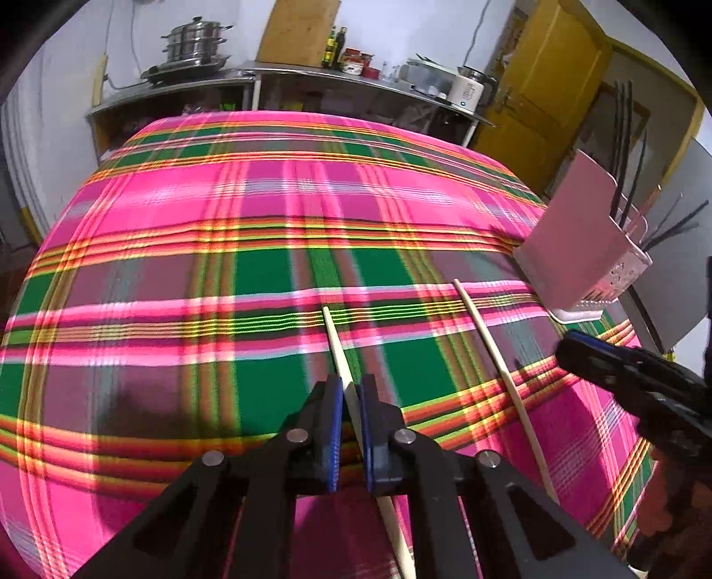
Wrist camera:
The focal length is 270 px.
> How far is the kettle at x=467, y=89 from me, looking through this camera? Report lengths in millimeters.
Roughly 849 mm.
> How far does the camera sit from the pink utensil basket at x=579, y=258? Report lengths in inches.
7.0 in.
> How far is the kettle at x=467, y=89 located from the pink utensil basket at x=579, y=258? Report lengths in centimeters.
Approximately 121.1 cm.
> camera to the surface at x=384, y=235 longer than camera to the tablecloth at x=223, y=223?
Yes
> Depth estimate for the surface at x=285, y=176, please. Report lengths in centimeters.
22.5 cm, roughly.
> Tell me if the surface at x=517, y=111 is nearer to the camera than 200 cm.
Yes
